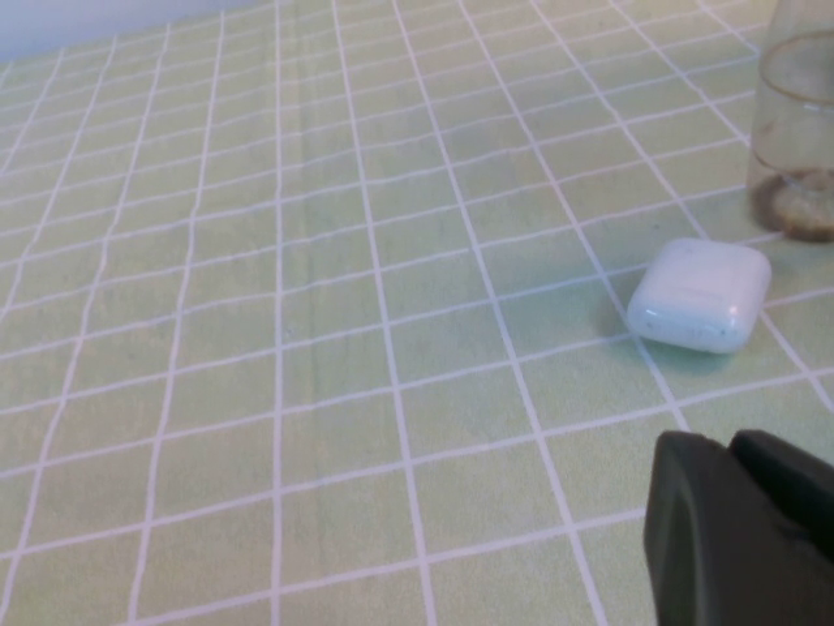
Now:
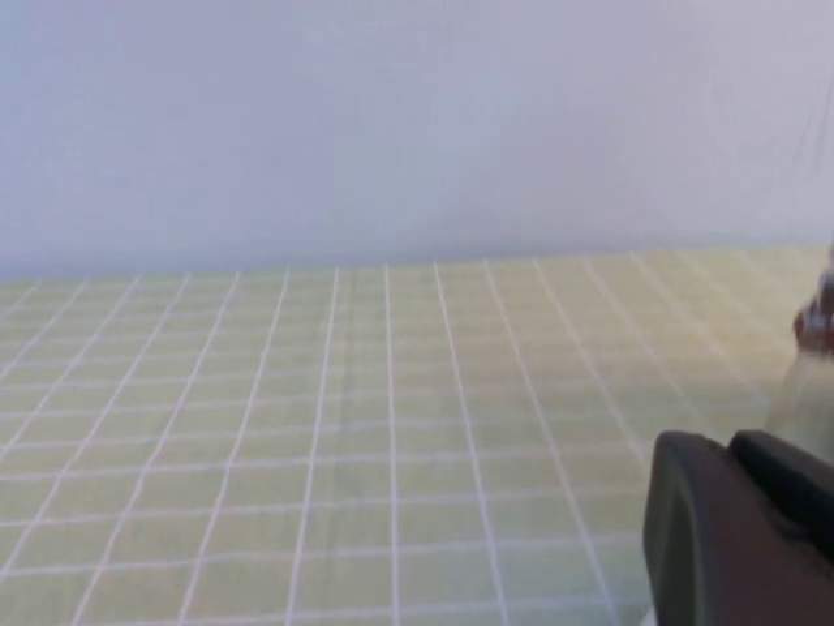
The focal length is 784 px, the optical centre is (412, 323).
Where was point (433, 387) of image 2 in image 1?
[397, 107]
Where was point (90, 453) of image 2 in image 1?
[48, 234]
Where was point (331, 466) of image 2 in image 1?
[300, 203]
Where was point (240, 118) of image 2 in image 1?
out of view
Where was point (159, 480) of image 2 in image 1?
[124, 248]
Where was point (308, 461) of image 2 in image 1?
[274, 203]
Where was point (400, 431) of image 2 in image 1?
[368, 156]
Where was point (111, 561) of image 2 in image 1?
[90, 330]
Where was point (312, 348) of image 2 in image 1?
[261, 90]
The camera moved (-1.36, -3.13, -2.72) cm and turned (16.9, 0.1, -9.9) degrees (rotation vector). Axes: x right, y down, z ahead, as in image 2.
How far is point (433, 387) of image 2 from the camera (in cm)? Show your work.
Same point in image 1: (397, 107)
Lens distortion: small
Corrected for the turn = (397, 107) rotated by (-16.9, -0.1, 9.9) degrees = (413, 343)
Disparity in y = 343 − 387 = -44 px
Pixels from centre = 343 − 323 = 20 px
Depth = (focal length × move down − pixels from centre × move ahead) ÷ disparity = (784 × (-3.13) − 20 × (-2.72)) ÷ (-44) = (-2453.92 − (-54.4)) ÷ (-44) = -2399.52 ÷ (-44) = 54.5 cm
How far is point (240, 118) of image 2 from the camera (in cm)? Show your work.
Same point in image 1: out of view, so can't triangulate
Depth by eye ≈ 70.5 cm
